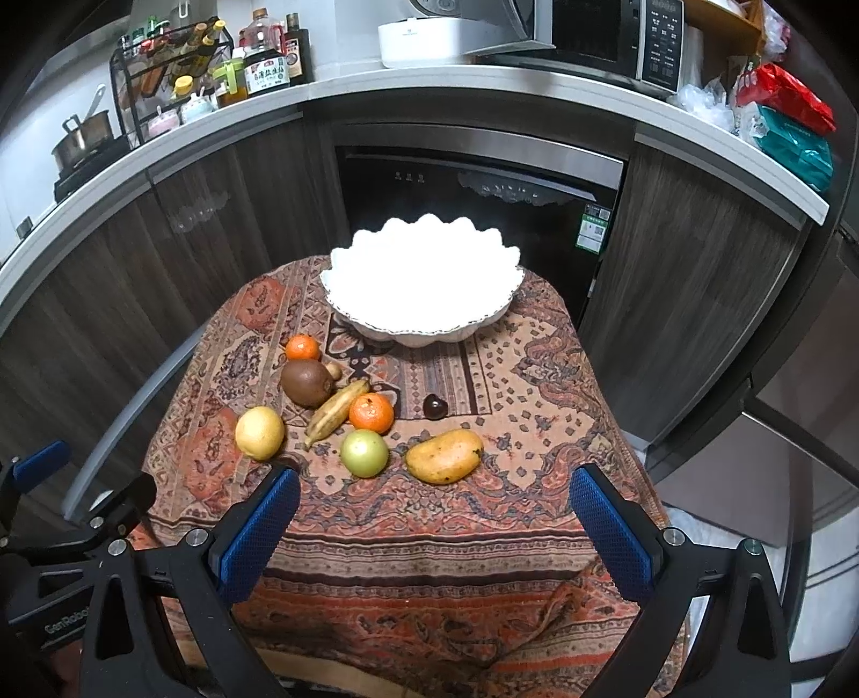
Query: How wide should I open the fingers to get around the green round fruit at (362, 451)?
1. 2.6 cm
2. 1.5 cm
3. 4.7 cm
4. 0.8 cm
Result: 3.
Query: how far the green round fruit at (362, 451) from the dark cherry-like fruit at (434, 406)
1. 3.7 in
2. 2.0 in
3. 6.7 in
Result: 1.
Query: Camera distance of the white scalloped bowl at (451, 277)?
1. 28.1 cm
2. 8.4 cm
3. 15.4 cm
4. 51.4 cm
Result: 4.
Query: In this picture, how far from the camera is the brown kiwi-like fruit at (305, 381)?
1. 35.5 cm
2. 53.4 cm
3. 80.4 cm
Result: 1.
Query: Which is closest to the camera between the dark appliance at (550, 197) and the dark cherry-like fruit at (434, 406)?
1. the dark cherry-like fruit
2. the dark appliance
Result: 1.
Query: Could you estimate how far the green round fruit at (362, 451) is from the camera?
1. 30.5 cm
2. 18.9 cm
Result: 1.
